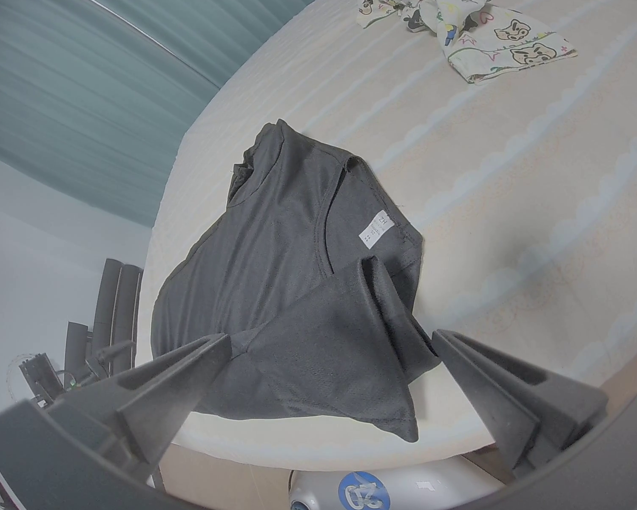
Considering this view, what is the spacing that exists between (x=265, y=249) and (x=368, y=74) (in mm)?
286

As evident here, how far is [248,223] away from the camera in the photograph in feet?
0.983

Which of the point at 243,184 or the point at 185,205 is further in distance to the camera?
the point at 185,205

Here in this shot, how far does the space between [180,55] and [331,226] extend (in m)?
1.626

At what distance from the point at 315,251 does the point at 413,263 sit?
0.095 meters

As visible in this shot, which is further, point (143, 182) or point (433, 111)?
point (143, 182)

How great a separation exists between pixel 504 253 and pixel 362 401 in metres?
0.132

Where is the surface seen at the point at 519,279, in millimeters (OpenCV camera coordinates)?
(129, 20, 111)

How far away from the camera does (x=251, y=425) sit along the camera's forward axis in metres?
0.212

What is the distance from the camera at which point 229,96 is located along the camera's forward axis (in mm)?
718

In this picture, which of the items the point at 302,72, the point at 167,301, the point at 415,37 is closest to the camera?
the point at 415,37

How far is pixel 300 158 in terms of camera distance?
0.257 metres

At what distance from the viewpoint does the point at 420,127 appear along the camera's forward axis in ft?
0.600

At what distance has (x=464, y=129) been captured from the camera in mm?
155

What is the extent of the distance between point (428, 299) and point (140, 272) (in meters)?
2.421

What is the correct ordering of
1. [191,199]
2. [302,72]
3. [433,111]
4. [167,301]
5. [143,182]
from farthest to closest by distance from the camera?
[143,182] > [191,199] > [167,301] > [302,72] > [433,111]

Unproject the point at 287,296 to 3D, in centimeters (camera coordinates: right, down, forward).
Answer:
(-3.2, 4.3, 22.6)

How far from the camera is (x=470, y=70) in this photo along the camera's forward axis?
144 millimetres

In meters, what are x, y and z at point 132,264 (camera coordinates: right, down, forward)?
(-1.781, 0.142, 1.757)

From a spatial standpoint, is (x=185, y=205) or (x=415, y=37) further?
(x=185, y=205)

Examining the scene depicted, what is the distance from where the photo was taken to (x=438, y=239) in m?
0.153

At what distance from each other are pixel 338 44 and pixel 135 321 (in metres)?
2.247

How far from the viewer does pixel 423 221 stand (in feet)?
0.536
